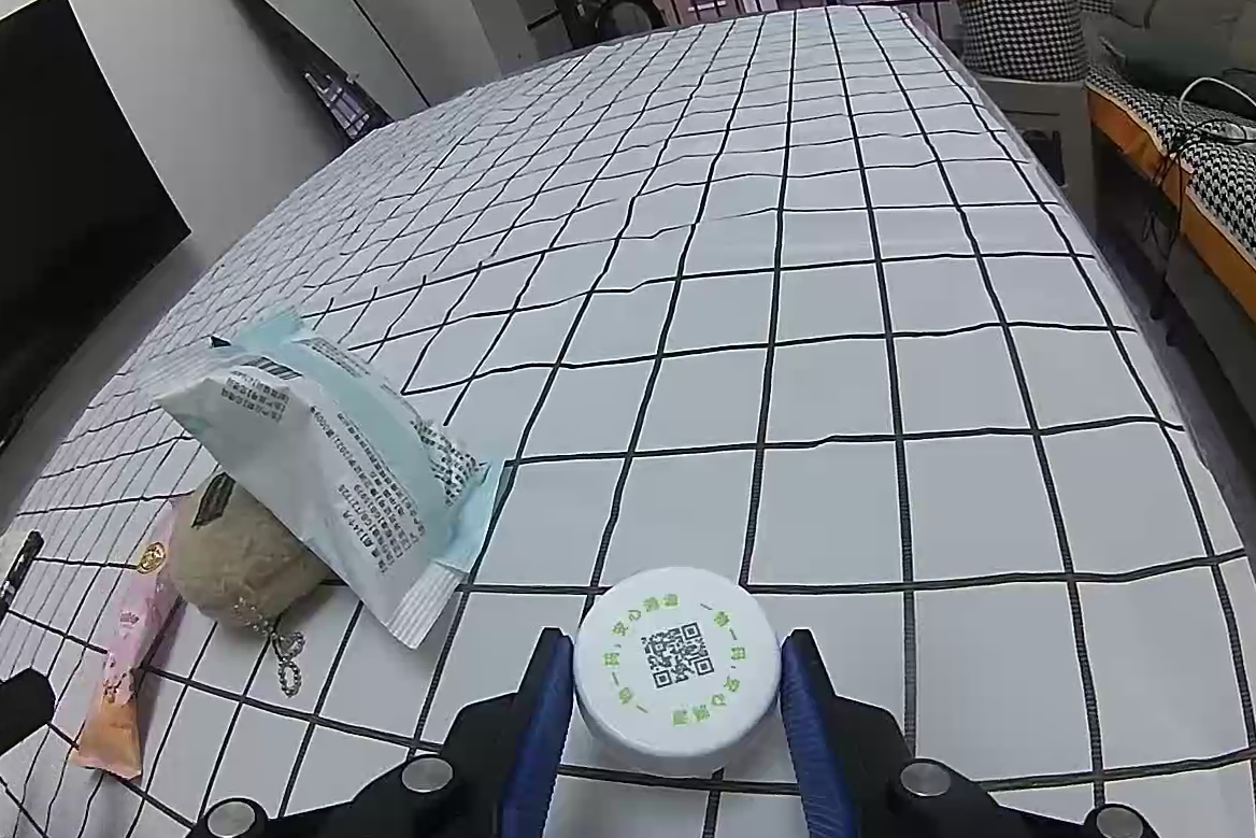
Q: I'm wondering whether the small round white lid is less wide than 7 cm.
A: Yes.
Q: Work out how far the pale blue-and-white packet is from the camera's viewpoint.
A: ~15.9 cm.
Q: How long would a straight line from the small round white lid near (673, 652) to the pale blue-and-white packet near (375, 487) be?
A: ~9.3 cm.
